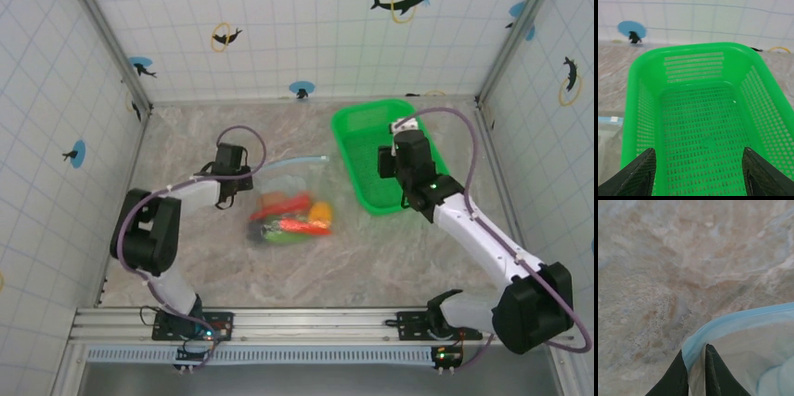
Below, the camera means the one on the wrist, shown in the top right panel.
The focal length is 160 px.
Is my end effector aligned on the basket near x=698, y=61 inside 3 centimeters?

yes

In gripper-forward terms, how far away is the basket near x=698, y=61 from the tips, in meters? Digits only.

0.291

